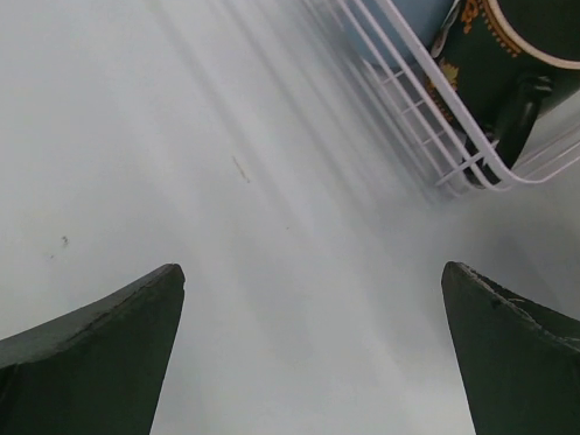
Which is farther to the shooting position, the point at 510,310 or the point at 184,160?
the point at 184,160

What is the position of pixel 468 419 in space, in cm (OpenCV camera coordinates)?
(13.4, 15.2, 33.2)

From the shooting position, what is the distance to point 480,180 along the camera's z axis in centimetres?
28.9

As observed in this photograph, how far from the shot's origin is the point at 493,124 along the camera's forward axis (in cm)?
30.9

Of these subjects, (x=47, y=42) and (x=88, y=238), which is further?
(x=47, y=42)

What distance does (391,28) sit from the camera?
312 millimetres

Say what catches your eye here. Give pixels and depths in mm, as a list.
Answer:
- mug [546,20]: 256 mm

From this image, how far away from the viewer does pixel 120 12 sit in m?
0.374

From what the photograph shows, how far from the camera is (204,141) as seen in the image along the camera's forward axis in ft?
1.172

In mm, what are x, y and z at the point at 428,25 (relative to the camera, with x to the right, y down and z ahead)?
(94, -130, 303)

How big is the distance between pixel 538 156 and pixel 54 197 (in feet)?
1.275

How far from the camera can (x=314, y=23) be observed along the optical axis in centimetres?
38.5

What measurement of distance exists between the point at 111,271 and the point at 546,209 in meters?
0.348

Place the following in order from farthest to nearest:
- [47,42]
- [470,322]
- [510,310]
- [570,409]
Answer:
[47,42] → [470,322] → [510,310] → [570,409]

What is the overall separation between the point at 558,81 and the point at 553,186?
146 mm

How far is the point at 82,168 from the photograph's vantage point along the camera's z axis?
1.137 feet

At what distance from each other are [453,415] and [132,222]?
0.914 ft

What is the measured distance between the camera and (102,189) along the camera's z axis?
345 millimetres
